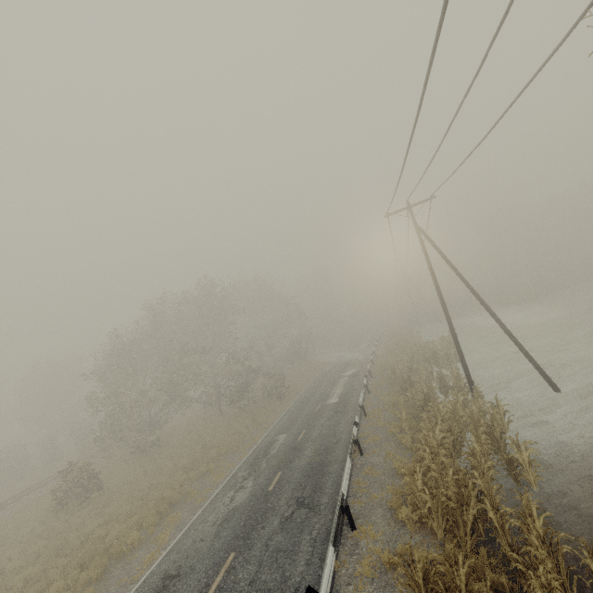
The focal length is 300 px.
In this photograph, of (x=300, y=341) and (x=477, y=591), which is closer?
(x=477, y=591)

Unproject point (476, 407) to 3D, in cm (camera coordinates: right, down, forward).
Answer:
(873, 537, 1437)

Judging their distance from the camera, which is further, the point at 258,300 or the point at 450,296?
the point at 450,296

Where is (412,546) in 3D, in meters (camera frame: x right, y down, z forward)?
(3.45, 7.41, 8.80)

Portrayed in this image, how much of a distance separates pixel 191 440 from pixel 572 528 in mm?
26787

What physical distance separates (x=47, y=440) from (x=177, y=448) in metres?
21.7

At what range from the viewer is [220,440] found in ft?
79.2

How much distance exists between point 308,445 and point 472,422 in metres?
9.18

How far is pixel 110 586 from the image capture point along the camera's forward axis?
1135cm

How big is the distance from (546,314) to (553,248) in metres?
33.1

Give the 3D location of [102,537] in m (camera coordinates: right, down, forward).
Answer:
(-9.76, 12.13, 14.91)

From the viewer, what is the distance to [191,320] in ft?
104

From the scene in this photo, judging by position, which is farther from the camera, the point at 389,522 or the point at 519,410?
the point at 519,410

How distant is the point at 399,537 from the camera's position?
924 cm

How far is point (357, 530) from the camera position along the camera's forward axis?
33.1 ft

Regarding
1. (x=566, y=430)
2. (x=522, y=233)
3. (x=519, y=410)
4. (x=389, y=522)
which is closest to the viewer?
(x=389, y=522)

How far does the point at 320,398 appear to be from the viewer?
26.9 metres

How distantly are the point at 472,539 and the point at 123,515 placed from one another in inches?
669

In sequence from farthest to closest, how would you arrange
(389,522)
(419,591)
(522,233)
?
(522,233) → (389,522) → (419,591)
